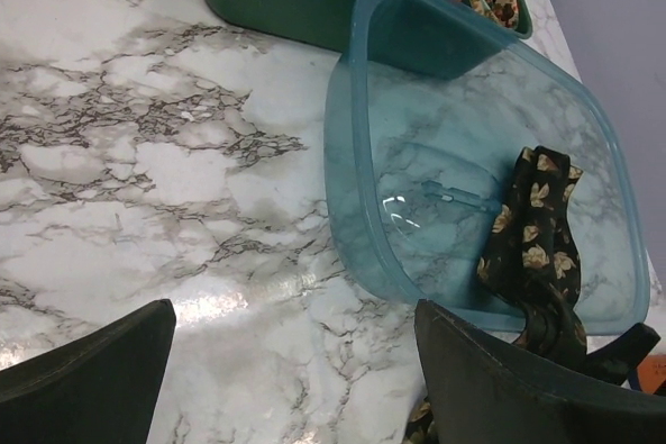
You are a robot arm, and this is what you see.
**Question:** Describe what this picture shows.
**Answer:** A gripper's two dark fingers reach over a marble-patterned surface beside a translucent blue container with a strip of black floral fabric draped over its edge, with part of a green container behind it.

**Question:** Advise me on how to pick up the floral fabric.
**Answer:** Pinch a raised fold of the cloth gently between the fingers and lift slowly so it doesn't snag on the container's rim.

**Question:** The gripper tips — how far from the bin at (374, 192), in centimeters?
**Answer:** 11.8 centimetres

